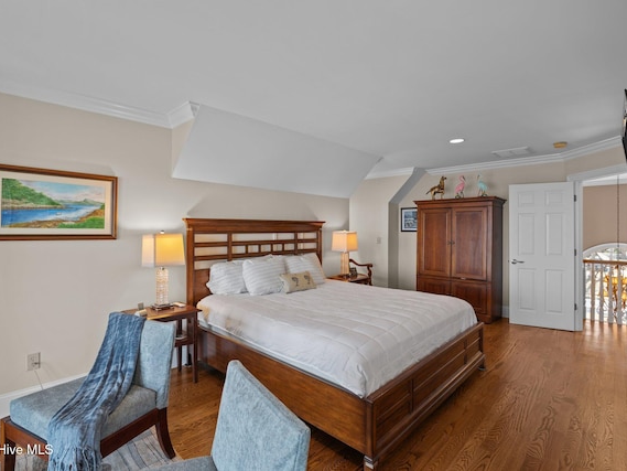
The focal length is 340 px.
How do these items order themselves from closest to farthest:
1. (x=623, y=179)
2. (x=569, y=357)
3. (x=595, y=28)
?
(x=595, y=28)
(x=569, y=357)
(x=623, y=179)

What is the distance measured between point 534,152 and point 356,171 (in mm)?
2408

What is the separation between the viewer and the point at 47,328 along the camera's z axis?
2.62 metres

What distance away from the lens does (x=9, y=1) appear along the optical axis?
1592 millimetres

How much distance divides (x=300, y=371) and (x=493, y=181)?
15.3 feet

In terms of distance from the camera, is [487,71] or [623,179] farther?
[623,179]

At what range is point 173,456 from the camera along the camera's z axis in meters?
1.98

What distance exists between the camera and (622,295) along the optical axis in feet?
16.3

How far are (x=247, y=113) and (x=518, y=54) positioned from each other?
84.1 inches

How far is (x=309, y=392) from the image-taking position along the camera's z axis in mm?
2164

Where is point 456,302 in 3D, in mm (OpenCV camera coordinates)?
(1330, 626, 3152)

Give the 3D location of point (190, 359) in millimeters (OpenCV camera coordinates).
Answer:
(-1267, 1266, 3402)

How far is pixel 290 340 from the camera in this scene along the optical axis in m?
2.34

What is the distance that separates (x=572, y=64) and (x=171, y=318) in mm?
3509

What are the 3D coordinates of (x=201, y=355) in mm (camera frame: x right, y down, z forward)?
(-1088, 1161, 3209)

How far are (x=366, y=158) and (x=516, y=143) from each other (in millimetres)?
1839

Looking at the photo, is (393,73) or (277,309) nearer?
(393,73)

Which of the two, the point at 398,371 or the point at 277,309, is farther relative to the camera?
the point at 277,309

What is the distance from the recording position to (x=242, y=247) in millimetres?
4003

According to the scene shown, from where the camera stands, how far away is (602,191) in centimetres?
750

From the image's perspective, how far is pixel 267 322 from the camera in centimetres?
259

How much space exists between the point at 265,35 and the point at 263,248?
271 cm

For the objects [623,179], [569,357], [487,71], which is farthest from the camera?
[623,179]
